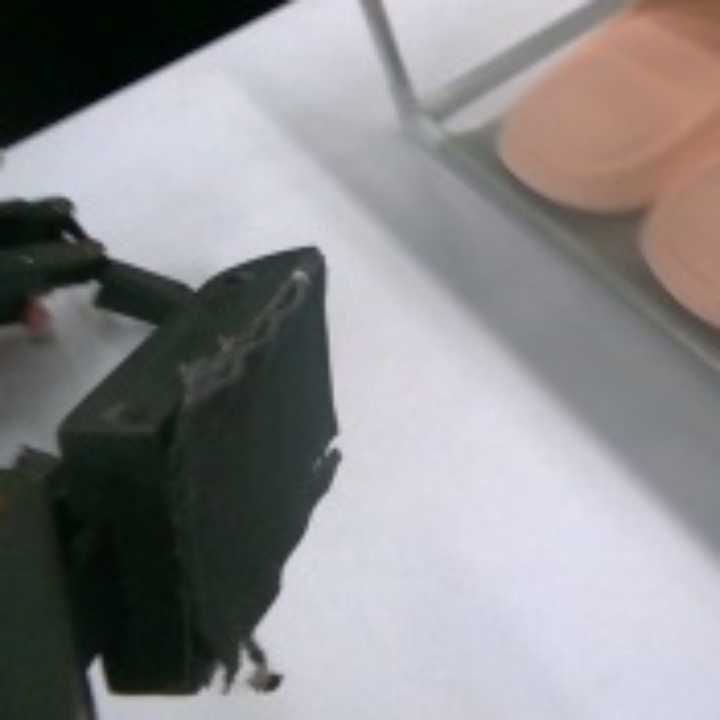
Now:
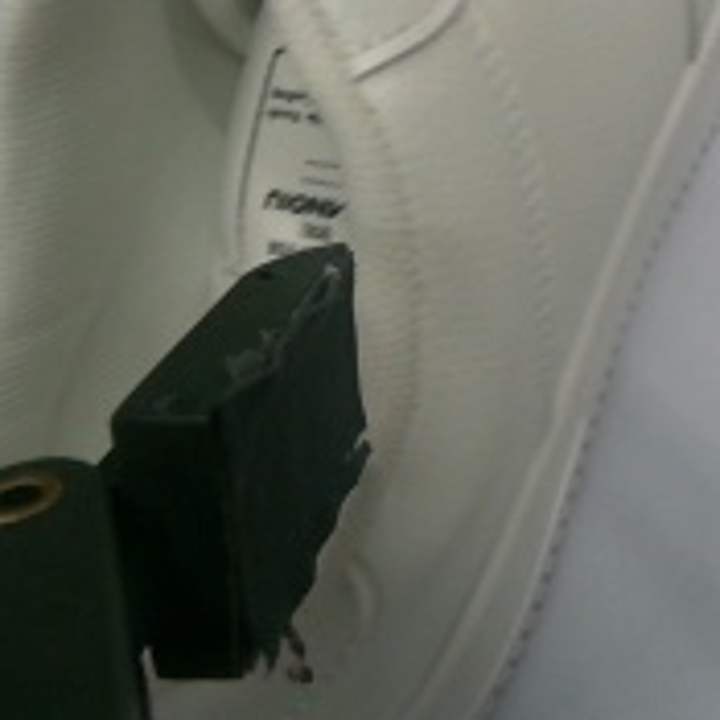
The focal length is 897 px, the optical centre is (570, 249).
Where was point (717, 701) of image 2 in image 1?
out of view
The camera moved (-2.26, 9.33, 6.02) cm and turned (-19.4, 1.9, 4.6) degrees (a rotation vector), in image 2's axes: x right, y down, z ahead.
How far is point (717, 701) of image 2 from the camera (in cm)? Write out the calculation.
In image 1: out of view, so can't triangulate
Depth ≈ 16.5 cm
